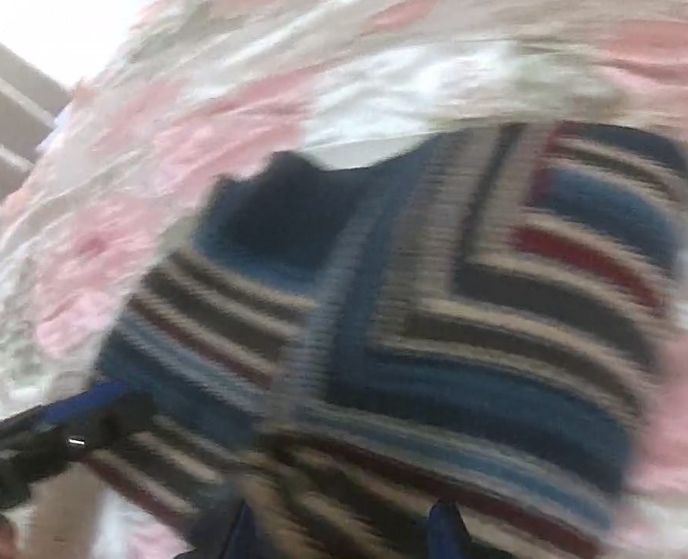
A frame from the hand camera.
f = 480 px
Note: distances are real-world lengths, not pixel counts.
(1) Can you measure pixel (234, 198) to pixel (56, 332)?
Solution: roughly 244 mm
(2) Say how far pixel (67, 172) is from pixel (228, 195).
Solution: roughly 406 mm
(3) I want the one farther from the camera, pixel (228, 195) or pixel (28, 323).
Solution: pixel (28, 323)
